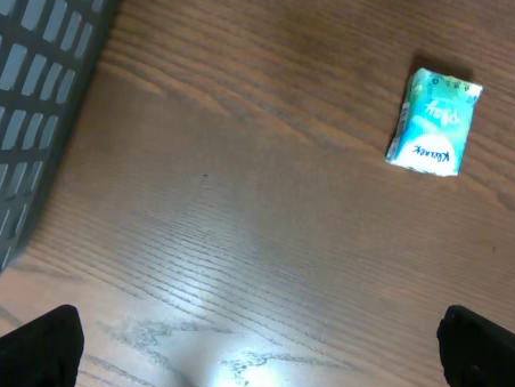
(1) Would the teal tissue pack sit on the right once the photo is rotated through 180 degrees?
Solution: no
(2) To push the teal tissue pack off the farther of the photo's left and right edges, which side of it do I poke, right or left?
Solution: right
